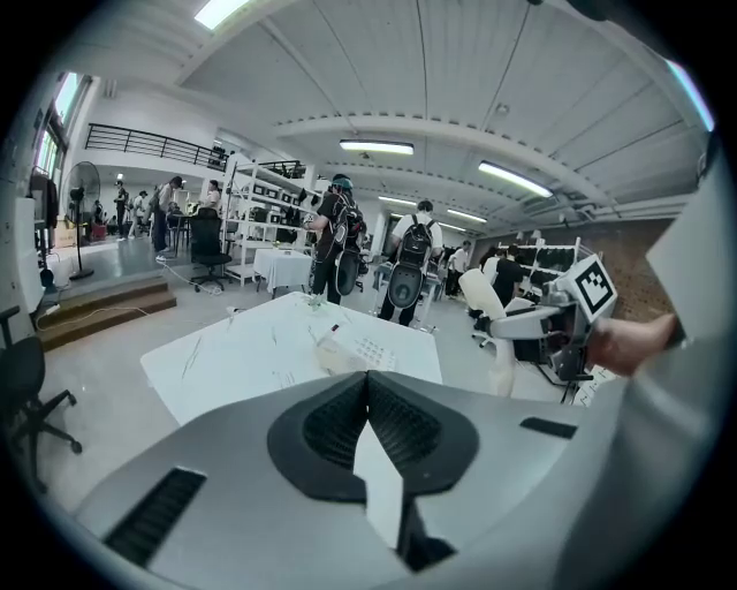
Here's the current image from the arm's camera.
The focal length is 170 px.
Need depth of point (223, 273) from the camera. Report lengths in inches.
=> Somewhere near 98.0 in.
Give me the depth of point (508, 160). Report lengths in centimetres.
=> That's 186.4 cm.
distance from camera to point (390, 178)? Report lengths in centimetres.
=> Somewhere near 408.9 cm.
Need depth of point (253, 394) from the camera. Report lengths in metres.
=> I'd estimate 0.290 m.
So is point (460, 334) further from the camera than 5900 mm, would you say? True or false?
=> False
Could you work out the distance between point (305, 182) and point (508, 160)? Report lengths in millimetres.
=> Roughly 4329 mm in a straight line.
